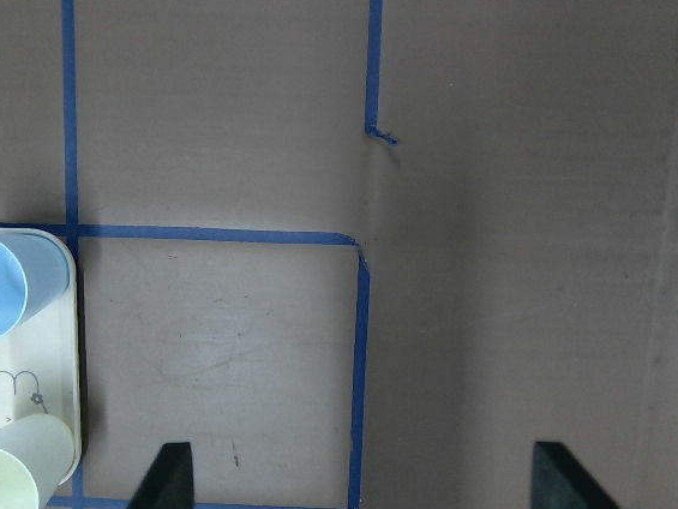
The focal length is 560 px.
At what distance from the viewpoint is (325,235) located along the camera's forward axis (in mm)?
453

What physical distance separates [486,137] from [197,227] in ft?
0.797

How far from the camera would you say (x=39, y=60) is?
434mm

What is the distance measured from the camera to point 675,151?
1.465 ft

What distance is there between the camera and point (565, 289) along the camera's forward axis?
18.11 inches

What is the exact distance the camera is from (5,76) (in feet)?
1.427

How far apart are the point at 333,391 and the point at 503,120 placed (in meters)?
0.261

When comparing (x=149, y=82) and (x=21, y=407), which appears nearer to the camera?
(x=149, y=82)

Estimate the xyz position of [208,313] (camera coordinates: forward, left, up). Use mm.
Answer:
(461, 109, -49)

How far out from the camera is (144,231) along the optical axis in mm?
452

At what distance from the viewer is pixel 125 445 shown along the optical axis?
0.476 metres

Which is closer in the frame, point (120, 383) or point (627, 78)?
point (627, 78)

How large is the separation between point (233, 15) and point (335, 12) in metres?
0.079

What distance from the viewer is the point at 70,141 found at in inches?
17.42

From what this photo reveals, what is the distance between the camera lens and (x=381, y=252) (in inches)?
17.92

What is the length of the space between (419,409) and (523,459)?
3.92 inches

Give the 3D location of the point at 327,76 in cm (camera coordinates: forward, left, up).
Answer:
(43.7, 1.0, 14.0)

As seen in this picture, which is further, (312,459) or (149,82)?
(312,459)

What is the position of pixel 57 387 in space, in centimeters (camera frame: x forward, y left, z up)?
(46.8, 24.0, -11.3)

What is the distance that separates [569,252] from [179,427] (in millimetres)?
357

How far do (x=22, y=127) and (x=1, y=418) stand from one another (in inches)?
9.79
